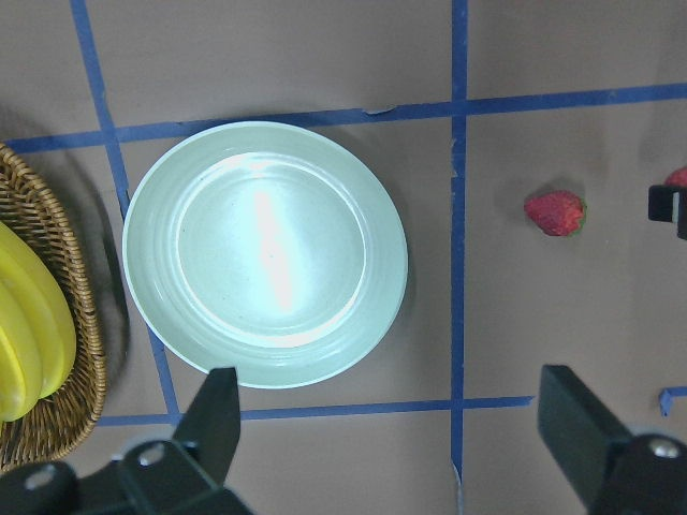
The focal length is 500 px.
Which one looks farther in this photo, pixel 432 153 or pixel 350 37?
pixel 432 153

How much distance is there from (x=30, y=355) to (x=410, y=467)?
0.309 meters

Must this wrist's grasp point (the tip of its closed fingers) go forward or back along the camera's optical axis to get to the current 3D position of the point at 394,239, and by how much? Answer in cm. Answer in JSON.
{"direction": "forward", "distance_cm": 18.6}

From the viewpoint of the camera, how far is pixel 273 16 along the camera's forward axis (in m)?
0.314

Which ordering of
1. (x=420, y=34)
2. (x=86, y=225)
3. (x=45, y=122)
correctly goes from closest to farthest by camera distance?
(x=420, y=34) → (x=45, y=122) → (x=86, y=225)

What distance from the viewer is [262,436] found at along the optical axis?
1.411 ft

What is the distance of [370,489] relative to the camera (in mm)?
450

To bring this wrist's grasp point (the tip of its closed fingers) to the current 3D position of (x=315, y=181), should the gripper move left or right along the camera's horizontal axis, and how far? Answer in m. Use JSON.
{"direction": "left", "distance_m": 0.036}

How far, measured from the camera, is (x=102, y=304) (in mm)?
388

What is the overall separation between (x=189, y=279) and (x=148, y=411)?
0.137 m

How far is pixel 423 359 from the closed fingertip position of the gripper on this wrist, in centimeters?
25.0

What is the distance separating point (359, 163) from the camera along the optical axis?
0.322 meters

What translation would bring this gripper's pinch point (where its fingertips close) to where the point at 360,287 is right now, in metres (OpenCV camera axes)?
(-0.005, -0.016, 0.208)

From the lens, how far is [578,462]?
0.391ft

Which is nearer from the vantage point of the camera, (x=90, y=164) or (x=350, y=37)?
(x=350, y=37)

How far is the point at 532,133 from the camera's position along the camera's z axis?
1.106 feet

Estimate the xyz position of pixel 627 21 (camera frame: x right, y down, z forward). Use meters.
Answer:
(0.172, -0.147, 0.312)

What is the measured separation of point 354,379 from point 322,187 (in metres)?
0.163

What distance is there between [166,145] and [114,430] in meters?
0.256

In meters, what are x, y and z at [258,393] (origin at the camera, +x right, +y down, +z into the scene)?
(-0.077, 0.113, 0.414)

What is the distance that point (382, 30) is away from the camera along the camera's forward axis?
12.43 inches

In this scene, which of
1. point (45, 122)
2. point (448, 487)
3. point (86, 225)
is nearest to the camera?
point (45, 122)

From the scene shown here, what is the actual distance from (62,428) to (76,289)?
0.439 ft

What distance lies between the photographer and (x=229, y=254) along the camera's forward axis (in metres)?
0.363

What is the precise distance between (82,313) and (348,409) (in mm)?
217

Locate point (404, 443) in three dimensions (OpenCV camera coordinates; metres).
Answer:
(0.045, 0.161, 0.430)

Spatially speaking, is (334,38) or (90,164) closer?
(334,38)
